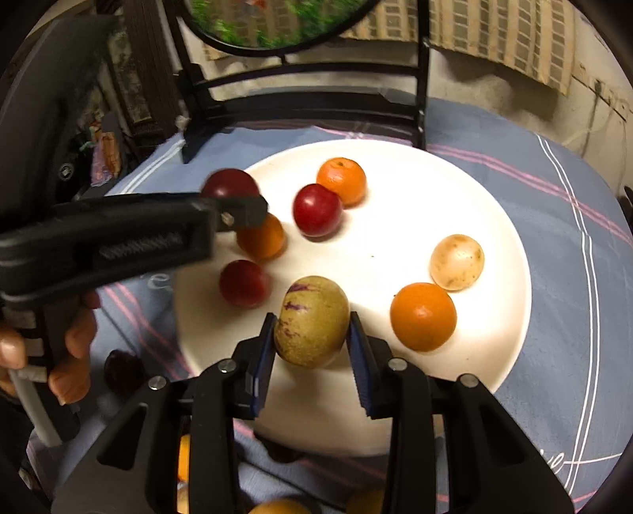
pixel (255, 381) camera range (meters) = 0.07
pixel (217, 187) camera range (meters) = 0.13
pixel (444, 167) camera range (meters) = 0.19
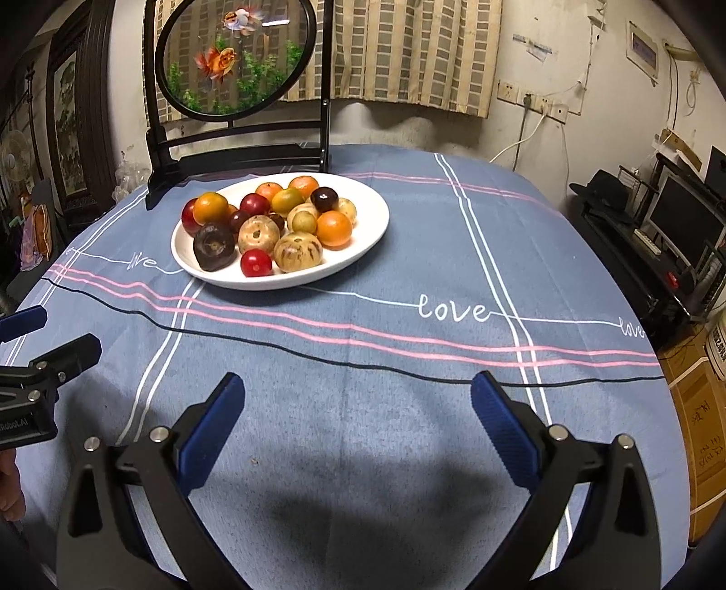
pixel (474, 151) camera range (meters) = 0.95
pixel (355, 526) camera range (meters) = 0.12
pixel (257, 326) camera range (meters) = 0.23
